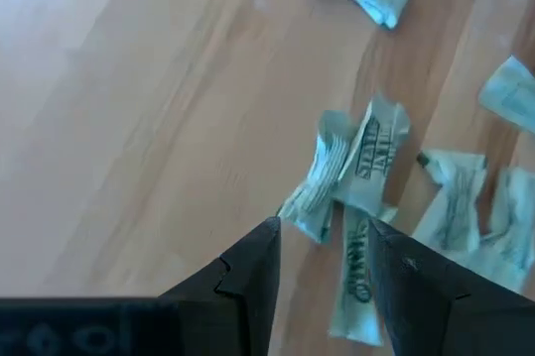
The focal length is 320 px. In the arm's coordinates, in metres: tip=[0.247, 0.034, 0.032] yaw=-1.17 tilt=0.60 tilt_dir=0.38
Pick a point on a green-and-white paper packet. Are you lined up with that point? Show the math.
Green-and-white paper packet: pixel (354, 287)
Where the gripper would land, going straight down: (321, 243)
Gap right in the picture ≈ 0.015 m
Gap up in the picture ≈ -0.018 m
Picture right, in the arm's axes = (cos(yaw), sin(yaw)) = (cos(-1.17), sin(-1.17)) = (0.390, -0.921)
Picture up, in the arm's axes = (-sin(yaw), cos(yaw)) = (0.921, 0.390)
Move = gap right × picture right + gap up × picture up = 0.015 × (0.390, -0.921) + (-0.018) × (0.921, 0.390) = (-0.011, -0.021) m
Target = tip + move = (0.247, 0.034) + (-0.011, -0.021) = (0.236, 0.013) m
Distance to move = √((-0.011)² + (-0.021)²) = 0.024 m
Lined up (within 0.02 m)? 0.024 ≥ 0.02, so no
